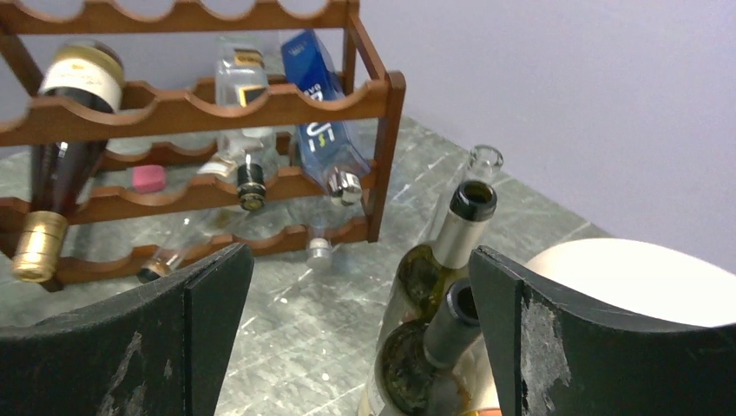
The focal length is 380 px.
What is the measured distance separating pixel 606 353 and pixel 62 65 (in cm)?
58.4

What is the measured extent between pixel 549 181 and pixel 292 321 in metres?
0.49

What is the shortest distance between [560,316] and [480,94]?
2.113 feet

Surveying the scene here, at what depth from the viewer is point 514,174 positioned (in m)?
0.70

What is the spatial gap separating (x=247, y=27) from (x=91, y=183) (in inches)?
13.87

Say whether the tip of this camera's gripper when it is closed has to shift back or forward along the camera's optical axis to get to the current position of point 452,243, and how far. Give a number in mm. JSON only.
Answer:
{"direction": "forward", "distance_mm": 120}

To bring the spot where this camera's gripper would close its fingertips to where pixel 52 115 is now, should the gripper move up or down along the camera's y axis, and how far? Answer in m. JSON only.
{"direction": "up", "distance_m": 0.094}

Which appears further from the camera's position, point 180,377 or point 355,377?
point 355,377

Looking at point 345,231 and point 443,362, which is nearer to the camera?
point 443,362

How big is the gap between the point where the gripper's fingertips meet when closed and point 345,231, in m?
0.40

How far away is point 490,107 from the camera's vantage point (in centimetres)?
66.3

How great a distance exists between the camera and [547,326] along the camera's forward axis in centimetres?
8.2

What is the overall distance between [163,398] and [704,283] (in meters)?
0.34

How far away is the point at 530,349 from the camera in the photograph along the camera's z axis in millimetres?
91

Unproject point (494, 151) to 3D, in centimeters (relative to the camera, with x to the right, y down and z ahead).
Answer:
(10.5, -4.9, 33.2)

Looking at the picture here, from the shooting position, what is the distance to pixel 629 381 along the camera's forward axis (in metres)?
0.06

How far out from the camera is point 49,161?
38.3cm

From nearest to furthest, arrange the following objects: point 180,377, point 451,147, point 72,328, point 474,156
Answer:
1. point 72,328
2. point 180,377
3. point 474,156
4. point 451,147

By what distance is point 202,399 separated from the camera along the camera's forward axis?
108mm

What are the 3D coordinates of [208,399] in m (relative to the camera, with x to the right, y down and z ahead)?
(-0.050, 0.058, 0.111)

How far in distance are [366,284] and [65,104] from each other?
1.239 ft

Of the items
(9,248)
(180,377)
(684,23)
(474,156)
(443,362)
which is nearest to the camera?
(180,377)

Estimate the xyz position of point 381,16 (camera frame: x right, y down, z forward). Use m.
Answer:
(0.013, -0.361, 0.715)

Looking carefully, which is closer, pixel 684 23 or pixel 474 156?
pixel 474 156

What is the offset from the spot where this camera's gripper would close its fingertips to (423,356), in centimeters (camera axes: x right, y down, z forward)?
(3.6, 7.5, 8.5)

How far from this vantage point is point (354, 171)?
411 mm

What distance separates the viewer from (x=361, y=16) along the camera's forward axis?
0.74 m
